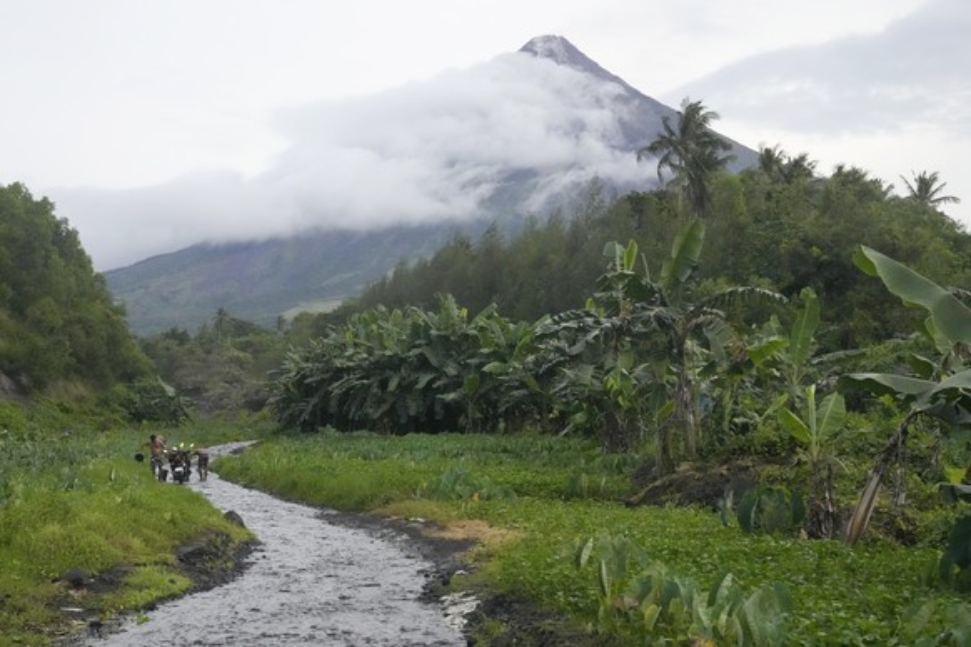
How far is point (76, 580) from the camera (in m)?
11.930
